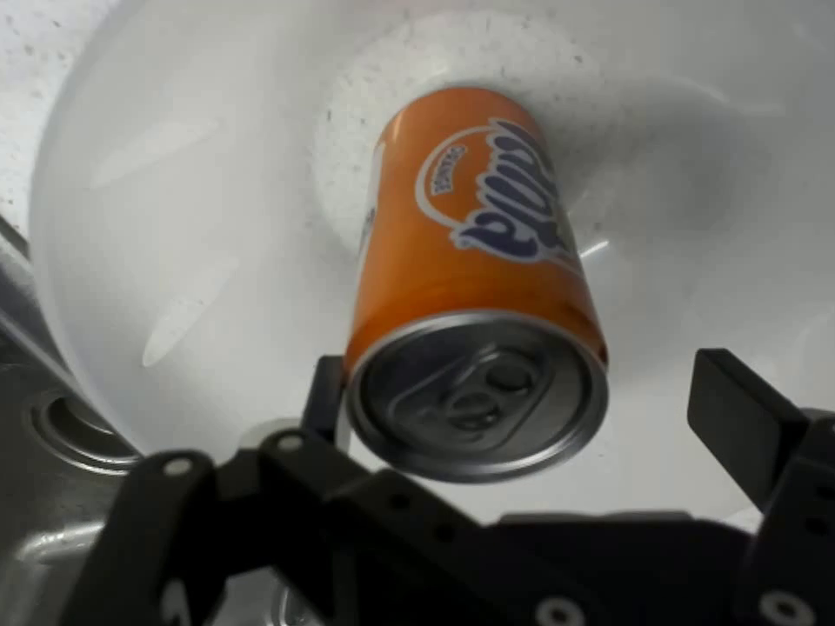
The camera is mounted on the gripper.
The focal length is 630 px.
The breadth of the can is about 2.0 inches.
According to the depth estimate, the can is 4.9 inches from the camera.
